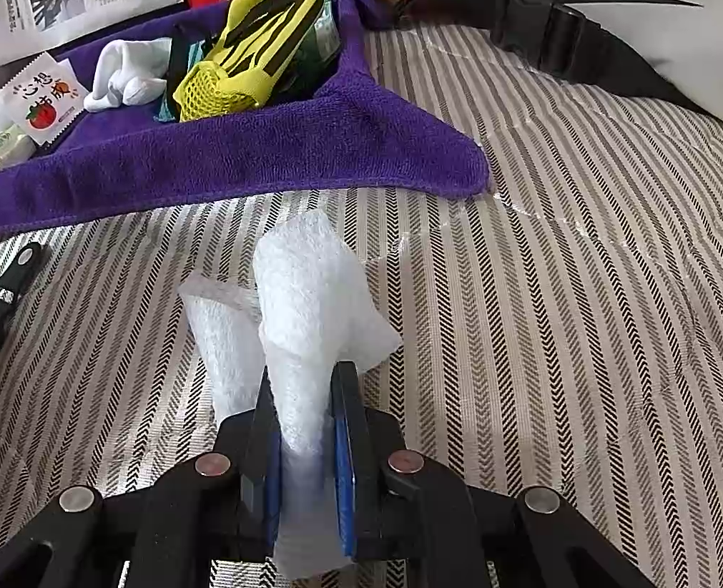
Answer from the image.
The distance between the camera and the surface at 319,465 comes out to 9 centimeters.
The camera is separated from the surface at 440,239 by 16 centimeters.
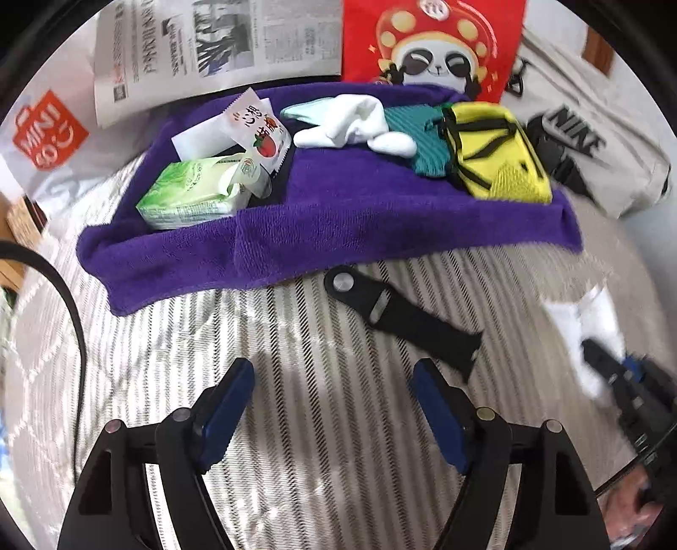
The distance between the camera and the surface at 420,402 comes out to 10 centimeters.
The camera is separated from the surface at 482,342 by 13 centimeters.
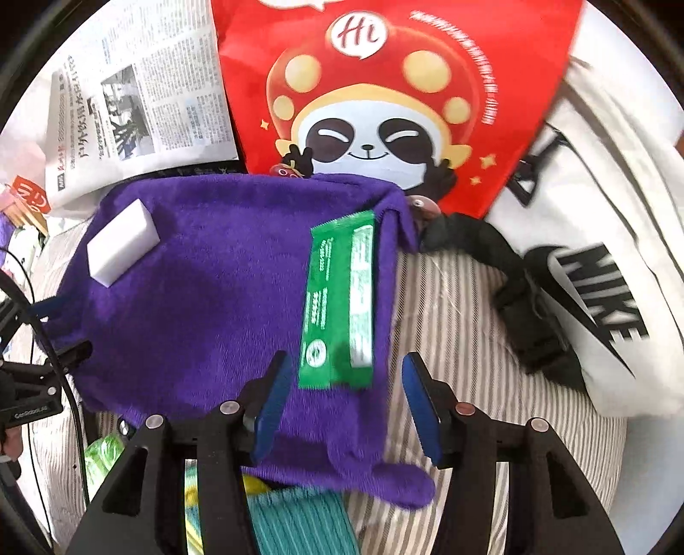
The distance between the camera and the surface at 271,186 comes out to 20 centimeters.
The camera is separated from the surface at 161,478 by 4 centimeters.
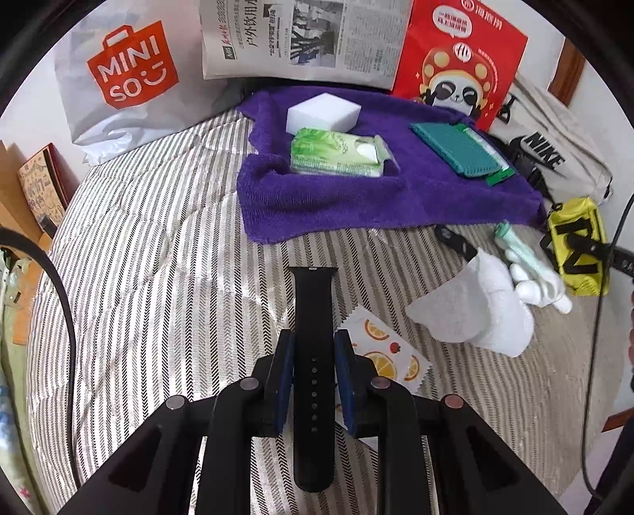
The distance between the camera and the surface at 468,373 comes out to 13 centimeters.
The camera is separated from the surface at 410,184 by 15 centimeters.
